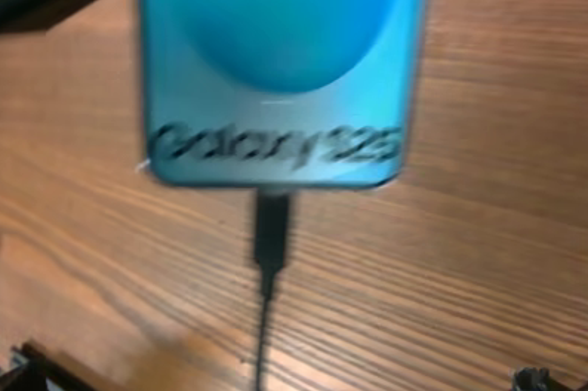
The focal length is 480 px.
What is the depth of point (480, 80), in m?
0.266
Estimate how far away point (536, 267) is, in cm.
25.9
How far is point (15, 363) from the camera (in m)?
0.535
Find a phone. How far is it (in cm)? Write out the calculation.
Position in the image: (280, 28)
Edges: (142, 68), (415, 68)
Size in the image = 415 - 142 = 273 px
True size ≈ 6.8 cm
Depth = focal length * true size / size in the image = 480 * 6.8 / 273 = 12.0 cm
